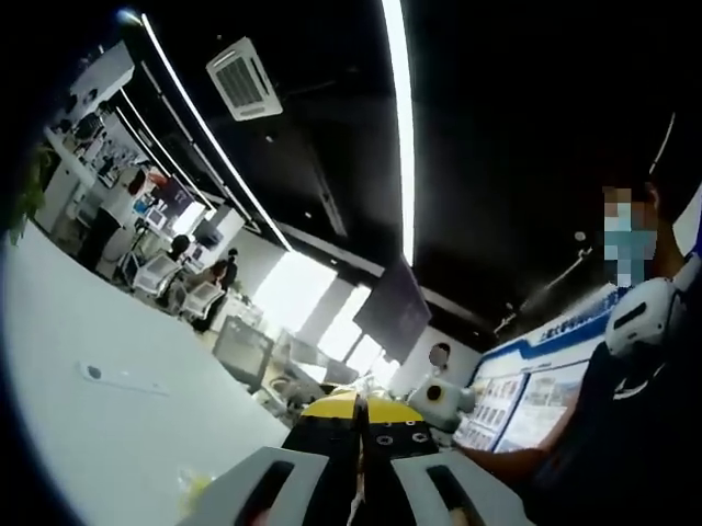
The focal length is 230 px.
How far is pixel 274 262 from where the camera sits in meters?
5.644

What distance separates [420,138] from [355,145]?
2.625 ft

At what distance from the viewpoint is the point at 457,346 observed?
13.802 ft

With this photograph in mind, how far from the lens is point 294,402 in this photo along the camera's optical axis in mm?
2112

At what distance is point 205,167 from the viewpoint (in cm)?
407.5

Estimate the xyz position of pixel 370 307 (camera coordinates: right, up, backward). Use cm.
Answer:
(2.7, -7.7, -89.6)

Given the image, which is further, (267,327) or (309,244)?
(309,244)

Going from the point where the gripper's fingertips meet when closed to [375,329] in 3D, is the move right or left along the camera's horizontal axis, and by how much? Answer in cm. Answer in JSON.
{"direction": "right", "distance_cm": 5.5}

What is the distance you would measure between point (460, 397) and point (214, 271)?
3102 mm

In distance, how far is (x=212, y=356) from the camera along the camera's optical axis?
896 mm

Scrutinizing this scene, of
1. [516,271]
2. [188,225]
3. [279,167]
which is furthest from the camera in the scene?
[188,225]

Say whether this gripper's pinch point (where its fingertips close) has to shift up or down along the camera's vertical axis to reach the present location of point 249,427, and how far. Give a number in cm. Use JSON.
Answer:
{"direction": "down", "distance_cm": 40.2}

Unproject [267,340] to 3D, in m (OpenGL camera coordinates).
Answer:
(-0.683, -0.375, -1.524)

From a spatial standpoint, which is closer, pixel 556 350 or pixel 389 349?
pixel 389 349

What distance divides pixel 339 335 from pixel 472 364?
2747 millimetres

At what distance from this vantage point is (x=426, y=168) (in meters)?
2.026

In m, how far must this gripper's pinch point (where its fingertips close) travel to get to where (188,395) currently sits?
0.688

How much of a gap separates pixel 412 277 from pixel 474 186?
1.488 meters

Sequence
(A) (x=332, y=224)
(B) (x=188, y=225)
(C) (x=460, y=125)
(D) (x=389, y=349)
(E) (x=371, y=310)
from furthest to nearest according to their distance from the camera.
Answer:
(B) (x=188, y=225) > (A) (x=332, y=224) > (C) (x=460, y=125) > (D) (x=389, y=349) > (E) (x=371, y=310)

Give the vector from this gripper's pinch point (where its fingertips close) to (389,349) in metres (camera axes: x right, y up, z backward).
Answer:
(0.134, -0.251, -0.980)

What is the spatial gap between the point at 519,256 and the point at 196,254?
4.459 metres

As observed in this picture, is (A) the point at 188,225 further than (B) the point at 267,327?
Yes

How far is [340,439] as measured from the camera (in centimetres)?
7.0

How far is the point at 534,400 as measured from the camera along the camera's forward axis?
1.477m

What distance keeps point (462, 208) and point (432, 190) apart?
376 mm

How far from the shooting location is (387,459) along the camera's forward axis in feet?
0.188

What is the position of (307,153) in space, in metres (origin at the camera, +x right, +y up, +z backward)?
(-0.709, 1.709, -2.552)
